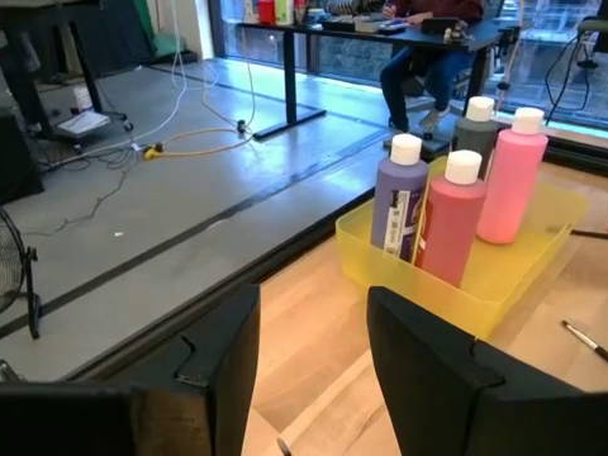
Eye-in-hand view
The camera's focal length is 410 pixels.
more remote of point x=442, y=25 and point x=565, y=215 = Point x=442, y=25.
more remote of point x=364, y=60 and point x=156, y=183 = Point x=364, y=60.
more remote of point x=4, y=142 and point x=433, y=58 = Point x=433, y=58.
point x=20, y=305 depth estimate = 1.59 m.
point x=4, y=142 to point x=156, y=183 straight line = 0.84 m.
